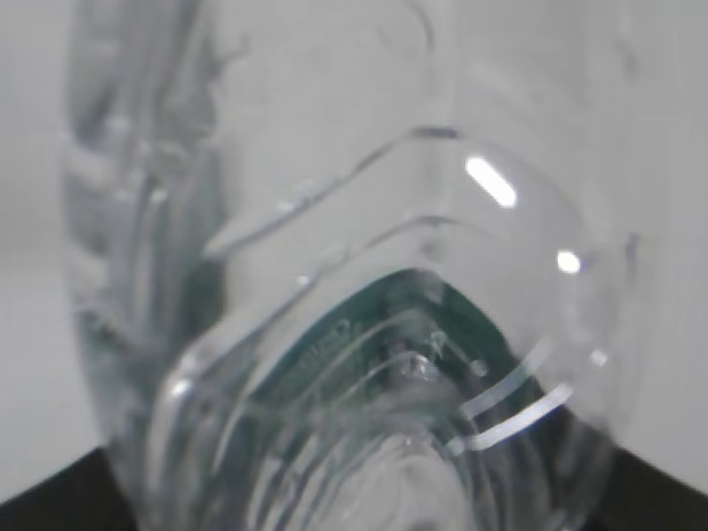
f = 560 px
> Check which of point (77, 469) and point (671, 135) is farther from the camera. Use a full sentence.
Checking point (77, 469) against point (671, 135), the farther from the camera turns out to be point (671, 135).
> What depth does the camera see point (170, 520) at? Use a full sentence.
Point (170, 520) sits 3.0 inches from the camera.
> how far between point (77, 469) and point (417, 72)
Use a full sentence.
The estimated distance from point (417, 72) to point (77, 469) is 12.6 inches.
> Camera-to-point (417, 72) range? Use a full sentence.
In camera coordinates, point (417, 72) has a depth of 13.7 inches.
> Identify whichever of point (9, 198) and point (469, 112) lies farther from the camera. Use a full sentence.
Comparing how far point (9, 198) and point (469, 112) are from the camera, the farther is point (469, 112).
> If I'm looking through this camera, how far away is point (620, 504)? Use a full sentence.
Along the camera's viewing axis, point (620, 504) is 2.6 inches out.
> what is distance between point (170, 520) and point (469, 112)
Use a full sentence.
From point (170, 520) to point (469, 112) it is 12.6 inches.
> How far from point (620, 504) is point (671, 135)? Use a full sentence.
The direct distance between point (671, 135) and point (620, 504) works out to 13.1 inches.
